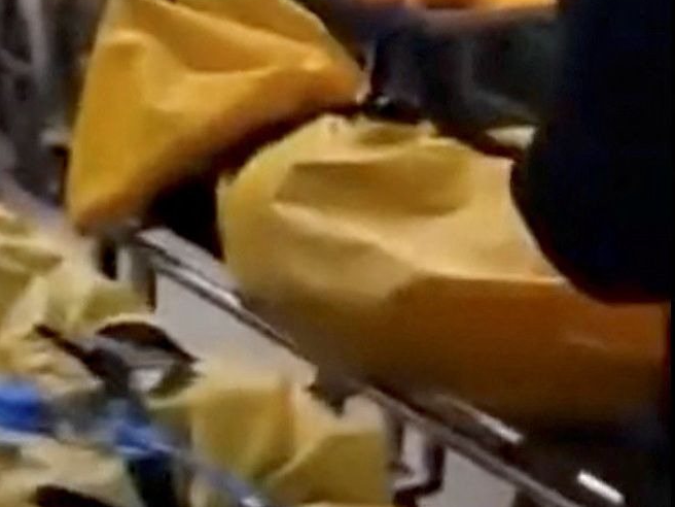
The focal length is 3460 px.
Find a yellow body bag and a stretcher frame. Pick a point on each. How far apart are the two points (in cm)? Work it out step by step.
Yellow body bag: at (427, 273), depth ≈ 435.8 cm
Stretcher frame: at (397, 409), depth ≈ 445.1 cm
Offset across the image ≈ 17.7 cm
Depth offset = 445.1 - 435.8 = 9.3 cm
Distance = sqrt(offset across the image^2 + depth offset^2) = sqrt(17.7^2 + 9.3^2) = 20.0 cm
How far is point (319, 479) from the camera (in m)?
3.663
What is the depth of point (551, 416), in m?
4.329
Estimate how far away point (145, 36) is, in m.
5.063
